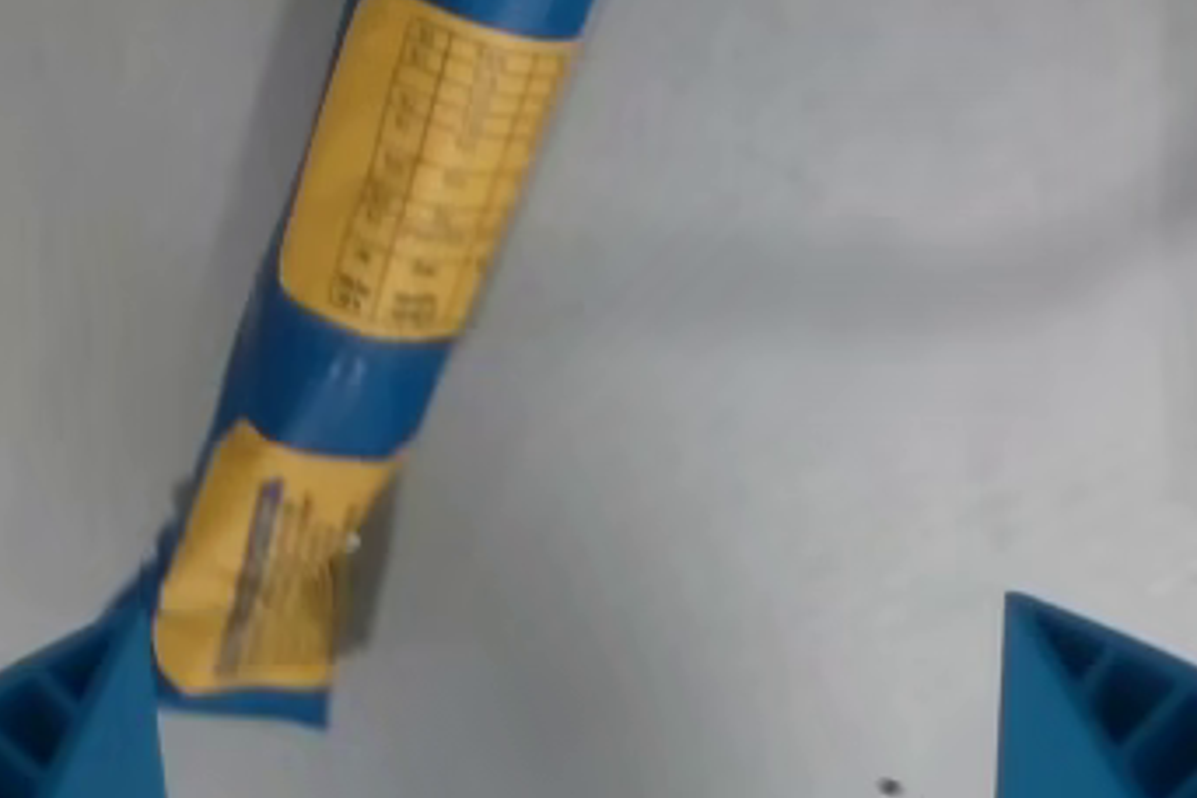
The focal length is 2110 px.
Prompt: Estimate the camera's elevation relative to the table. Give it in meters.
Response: 0.342 meters

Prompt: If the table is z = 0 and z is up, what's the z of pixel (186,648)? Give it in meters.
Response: 0.030 meters

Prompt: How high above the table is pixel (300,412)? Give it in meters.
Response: 0.034 meters

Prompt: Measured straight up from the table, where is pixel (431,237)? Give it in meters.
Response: 0.035 meters

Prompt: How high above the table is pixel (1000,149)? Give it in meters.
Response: 0.000 meters

